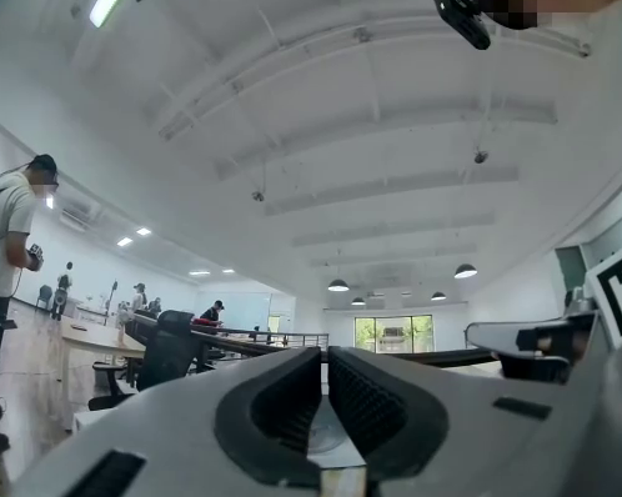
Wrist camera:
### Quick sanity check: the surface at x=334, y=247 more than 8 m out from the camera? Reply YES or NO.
NO

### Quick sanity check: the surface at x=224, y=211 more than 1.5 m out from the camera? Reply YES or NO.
YES

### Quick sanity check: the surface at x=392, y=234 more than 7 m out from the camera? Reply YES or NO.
NO

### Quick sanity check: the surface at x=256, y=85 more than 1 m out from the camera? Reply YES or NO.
YES

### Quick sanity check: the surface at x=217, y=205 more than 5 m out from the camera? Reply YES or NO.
NO

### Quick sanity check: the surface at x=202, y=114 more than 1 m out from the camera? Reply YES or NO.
YES

